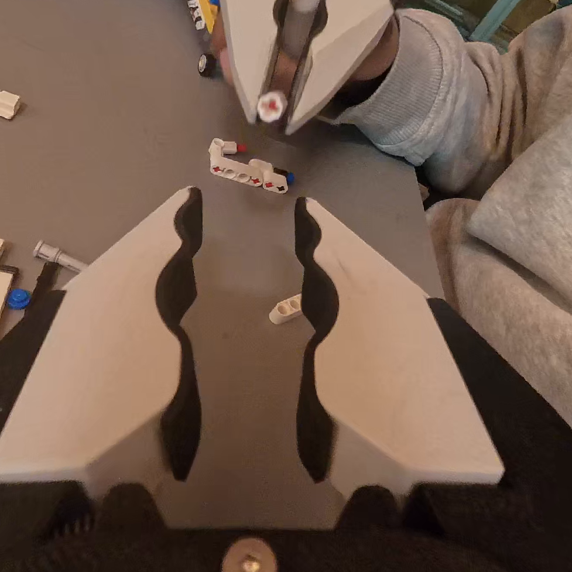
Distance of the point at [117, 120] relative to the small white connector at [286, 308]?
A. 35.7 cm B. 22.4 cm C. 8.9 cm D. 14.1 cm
D
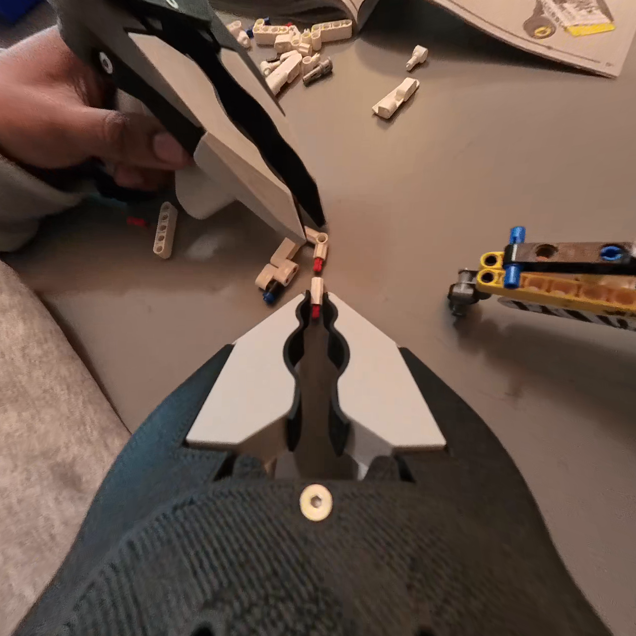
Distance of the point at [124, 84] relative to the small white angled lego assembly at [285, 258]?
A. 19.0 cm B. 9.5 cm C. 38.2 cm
B
